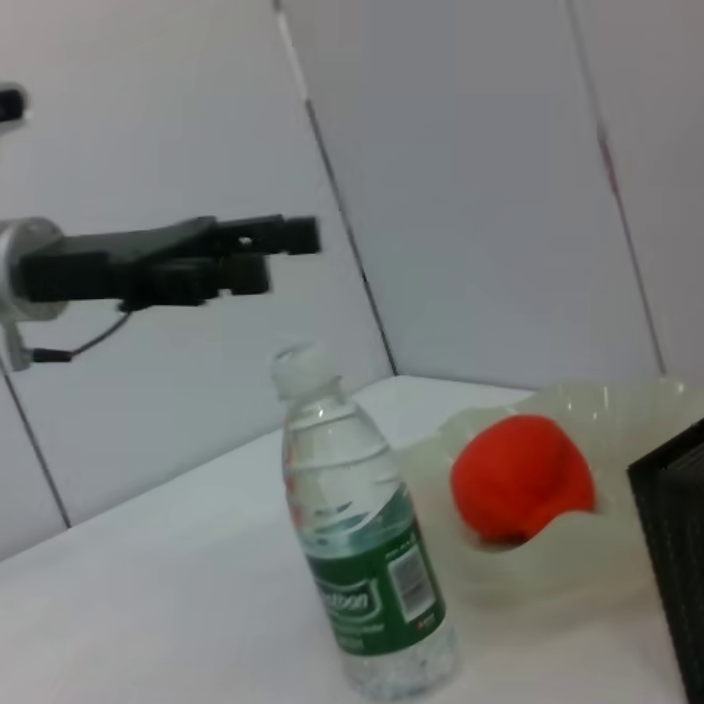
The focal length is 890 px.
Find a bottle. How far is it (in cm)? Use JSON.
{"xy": [364, 569], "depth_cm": 41.7}
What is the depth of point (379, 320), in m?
1.002
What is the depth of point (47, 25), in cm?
83.1
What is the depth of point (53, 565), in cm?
79.1
